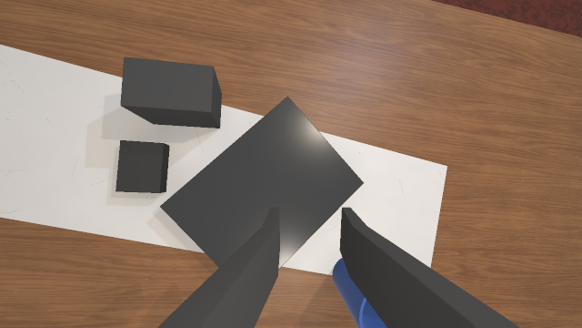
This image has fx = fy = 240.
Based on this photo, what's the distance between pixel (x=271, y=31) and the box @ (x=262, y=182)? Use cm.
Estimated: 22.4 cm.
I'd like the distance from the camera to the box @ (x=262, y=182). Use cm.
Maybe 31.2 cm.
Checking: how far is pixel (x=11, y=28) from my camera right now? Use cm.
Estimated at 30.1 cm.
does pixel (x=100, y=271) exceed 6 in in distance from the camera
yes
